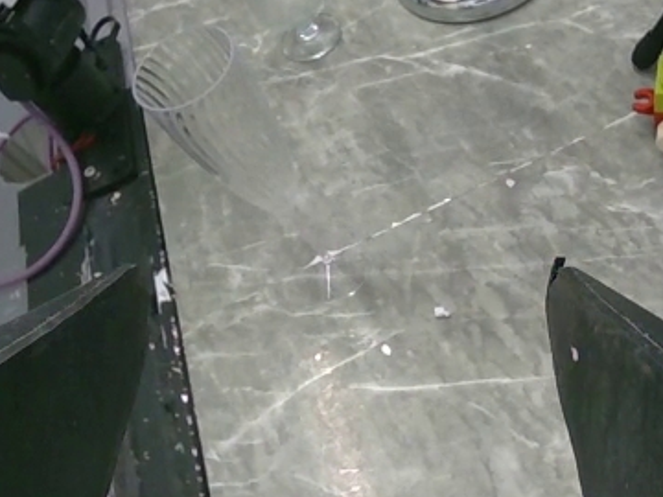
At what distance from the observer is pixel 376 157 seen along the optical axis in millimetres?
545

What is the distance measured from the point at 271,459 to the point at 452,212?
19.8 cm

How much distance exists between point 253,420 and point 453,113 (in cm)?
26.3

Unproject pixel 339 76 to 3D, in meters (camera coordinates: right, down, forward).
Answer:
(0.007, -0.145, 0.602)

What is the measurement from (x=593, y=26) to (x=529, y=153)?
12.6 cm

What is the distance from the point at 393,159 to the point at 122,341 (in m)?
0.418

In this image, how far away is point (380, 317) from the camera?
1.563ft

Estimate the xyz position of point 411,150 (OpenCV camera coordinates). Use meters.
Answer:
(0.060, -0.074, 0.536)

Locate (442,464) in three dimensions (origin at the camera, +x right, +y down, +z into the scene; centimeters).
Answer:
(6.3, 12.2, 41.7)

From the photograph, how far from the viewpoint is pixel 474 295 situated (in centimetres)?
46.0

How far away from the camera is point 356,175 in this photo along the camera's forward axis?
1.778ft

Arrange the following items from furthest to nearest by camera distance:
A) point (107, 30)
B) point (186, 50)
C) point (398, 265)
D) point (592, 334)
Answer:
point (107, 30), point (398, 265), point (186, 50), point (592, 334)

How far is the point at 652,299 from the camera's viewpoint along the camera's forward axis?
0.420 metres

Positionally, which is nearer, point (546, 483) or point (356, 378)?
point (546, 483)

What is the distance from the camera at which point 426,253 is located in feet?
1.602

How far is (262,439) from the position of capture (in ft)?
1.522

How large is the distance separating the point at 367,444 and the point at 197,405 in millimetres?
123

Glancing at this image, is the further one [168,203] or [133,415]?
[168,203]

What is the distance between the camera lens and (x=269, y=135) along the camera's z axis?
15.39 inches

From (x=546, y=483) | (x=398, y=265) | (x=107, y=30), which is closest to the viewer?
(x=546, y=483)

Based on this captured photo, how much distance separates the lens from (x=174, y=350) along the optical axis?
0.521m

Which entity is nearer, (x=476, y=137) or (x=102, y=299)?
(x=102, y=299)

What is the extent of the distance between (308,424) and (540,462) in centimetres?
14.2
